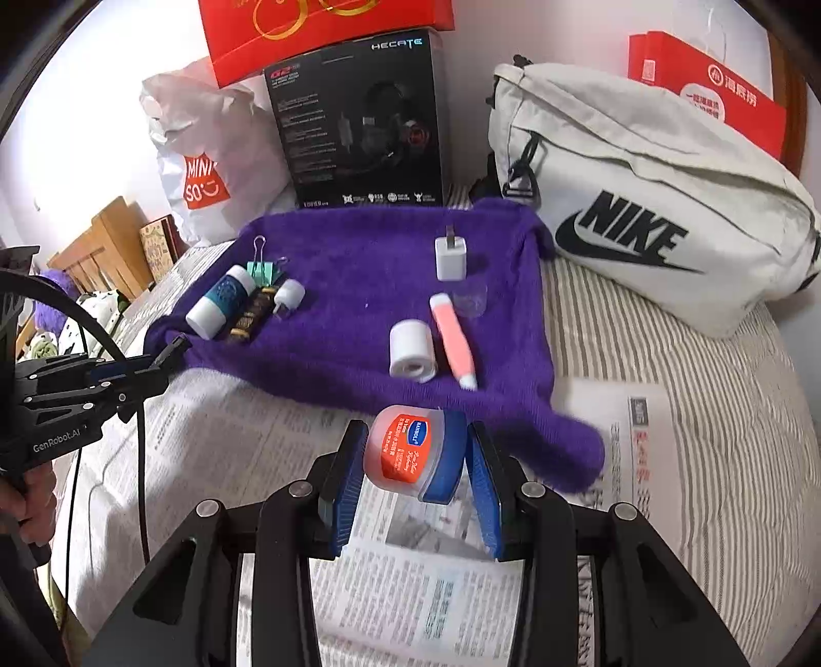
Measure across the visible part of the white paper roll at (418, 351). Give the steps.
Actual span ~ 2.7 cm
Endpoints: (390, 351), (434, 351)
Span in pixels = 434 - 390 = 44 px
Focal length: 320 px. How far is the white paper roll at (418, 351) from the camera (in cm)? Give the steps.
Distance = focal length * actual span / span in pixels = 320 * 2.7 / 44 = 19.6 cm
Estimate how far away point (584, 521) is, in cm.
6.7
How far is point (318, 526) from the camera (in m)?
0.07
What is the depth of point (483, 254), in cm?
28.9
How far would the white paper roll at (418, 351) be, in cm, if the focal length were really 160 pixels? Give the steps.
Distance = focal length * actual span / span in pixels = 160 * 2.7 / 44 = 9.8 cm
